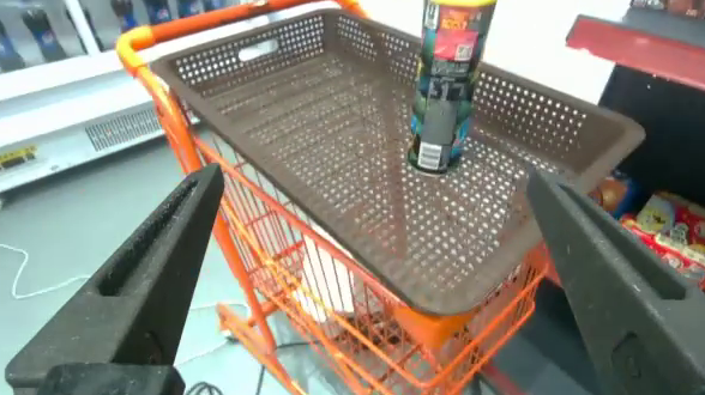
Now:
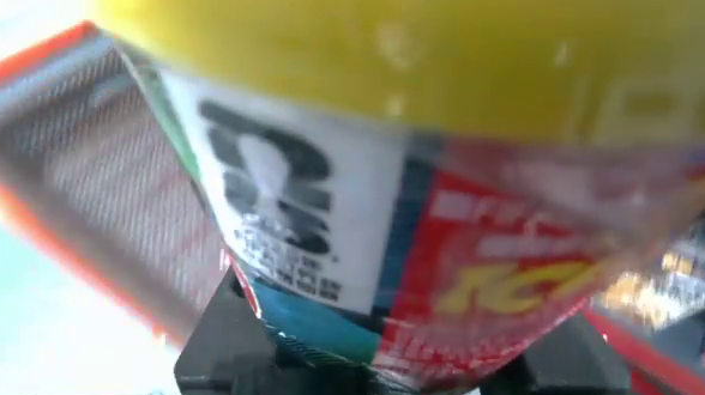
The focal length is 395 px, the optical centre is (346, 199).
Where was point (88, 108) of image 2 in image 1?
[234, 61]
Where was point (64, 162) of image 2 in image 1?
[207, 96]
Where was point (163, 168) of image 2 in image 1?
[279, 109]
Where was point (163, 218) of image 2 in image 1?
[273, 140]
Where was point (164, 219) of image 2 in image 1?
[274, 141]
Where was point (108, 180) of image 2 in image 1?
[236, 112]
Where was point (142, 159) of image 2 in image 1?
[264, 102]
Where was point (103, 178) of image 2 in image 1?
[233, 111]
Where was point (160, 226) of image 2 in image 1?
[269, 145]
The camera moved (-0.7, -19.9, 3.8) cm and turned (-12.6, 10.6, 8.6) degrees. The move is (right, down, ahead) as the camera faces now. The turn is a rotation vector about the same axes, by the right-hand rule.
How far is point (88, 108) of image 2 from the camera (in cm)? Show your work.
Same point in image 1: (234, 61)
Lens distortion: small
With the camera's turn undone = (234, 61) rotated by (12.6, -10.6, -8.6) degrees = (100, -35)
Shift in y = -35 − 108 = -143 px
Pixels from centre = -35 − 199 = -234 px
Depth = (focal length × move down − pixels from centre × move ahead) ÷ shift = (395 × (-19.9) − (-234) × 3.8) ÷ (-143) = (-7860.5 − (-889.2)) ÷ (-143) = -6971.3 ÷ (-143) = 48.8 cm
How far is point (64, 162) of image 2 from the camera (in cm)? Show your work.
Same point in image 1: (207, 96)
Lens distortion: small
With the camera's turn undone = (207, 96) rotated by (12.6, -10.6, -8.6) degrees = (77, 13)
Shift in y = 13 − 162 = -149 px
Pixels from centre = 13 − 199 = -186 px
Depth = (focal length × move down − pixels from centre × move ahead) ÷ shift = (395 × (-19.9) − (-186) × 3.8) ÷ (-149) = (-7860.5 − (-706.8)) ÷ (-149) = -7153.7 ÷ (-149) = 48.0 cm
